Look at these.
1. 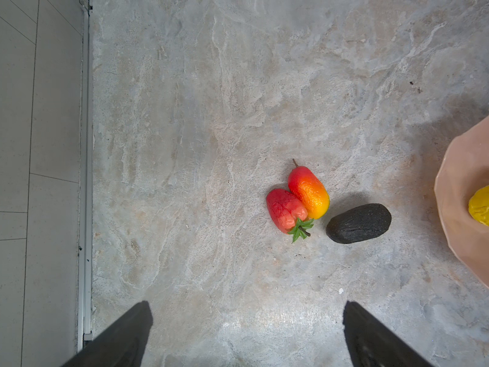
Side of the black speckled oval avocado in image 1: right.
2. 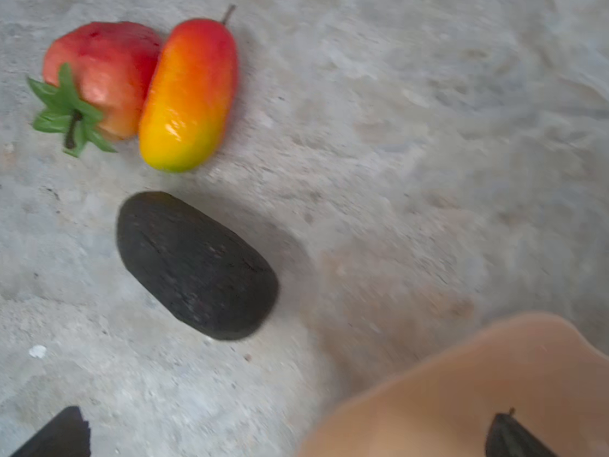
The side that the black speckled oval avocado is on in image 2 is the left.
